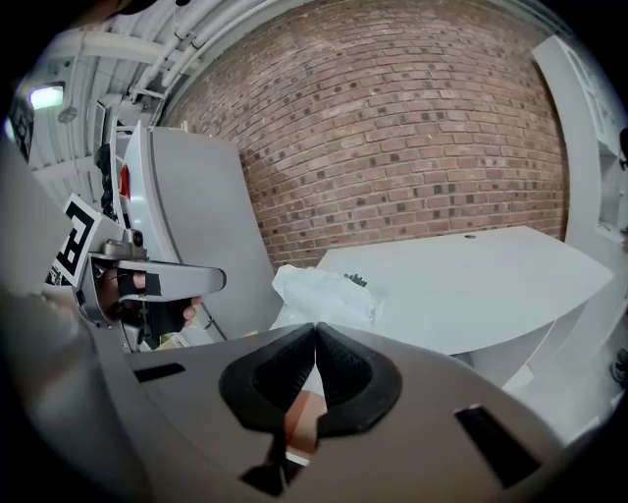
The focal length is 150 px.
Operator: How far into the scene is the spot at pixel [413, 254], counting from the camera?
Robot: About 53.9 centimeters.
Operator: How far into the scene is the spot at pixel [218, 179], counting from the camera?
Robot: About 62.0 centimeters.
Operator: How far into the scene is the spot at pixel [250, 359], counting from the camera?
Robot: About 5.2 centimeters.
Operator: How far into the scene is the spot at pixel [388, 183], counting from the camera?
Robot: About 63.4 centimeters.
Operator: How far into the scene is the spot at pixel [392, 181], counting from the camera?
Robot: About 62.4 centimeters.
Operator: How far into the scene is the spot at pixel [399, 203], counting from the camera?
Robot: About 64.9 centimeters.
